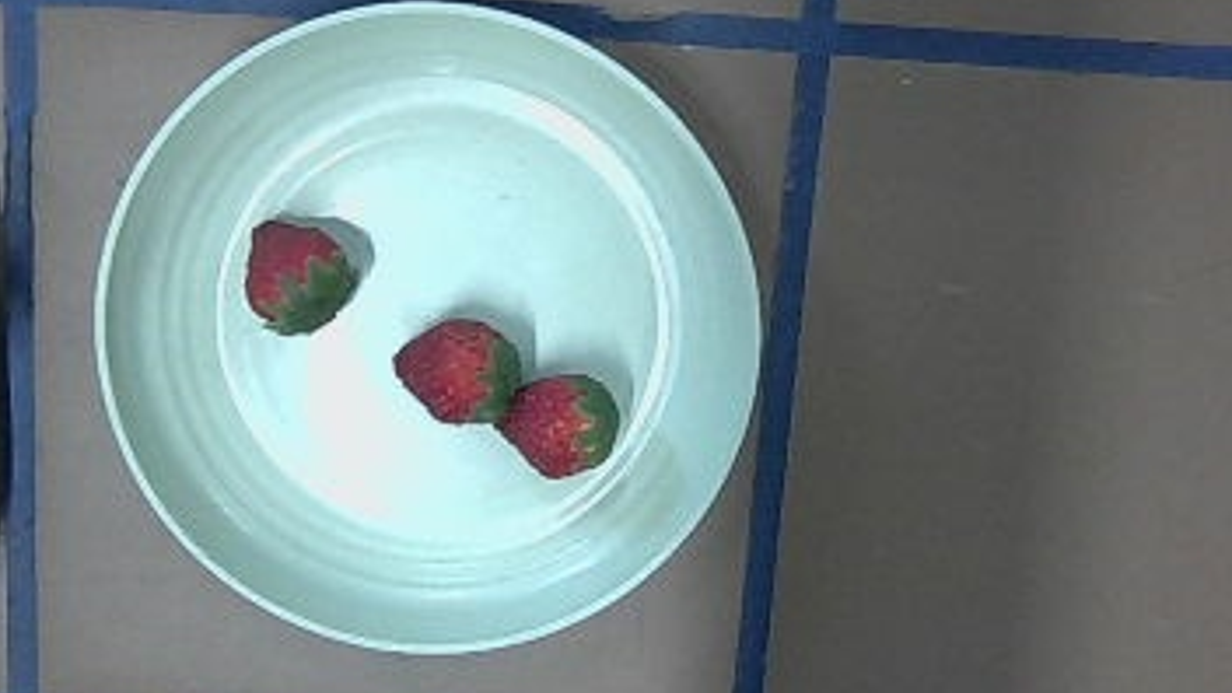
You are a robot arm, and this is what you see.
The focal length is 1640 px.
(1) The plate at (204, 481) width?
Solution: Around 19.7 cm.
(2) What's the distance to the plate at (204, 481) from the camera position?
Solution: Around 50.3 cm.
